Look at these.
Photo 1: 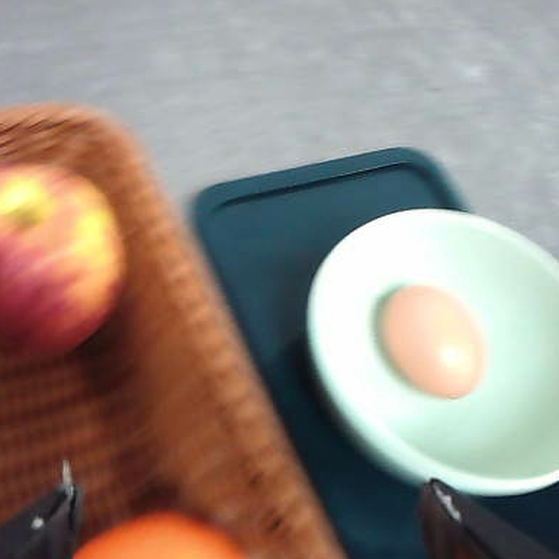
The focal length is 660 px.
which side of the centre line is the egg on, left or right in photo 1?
right

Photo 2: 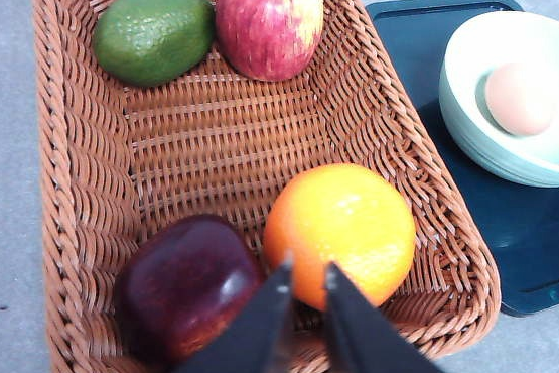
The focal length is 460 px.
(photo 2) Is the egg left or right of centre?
right

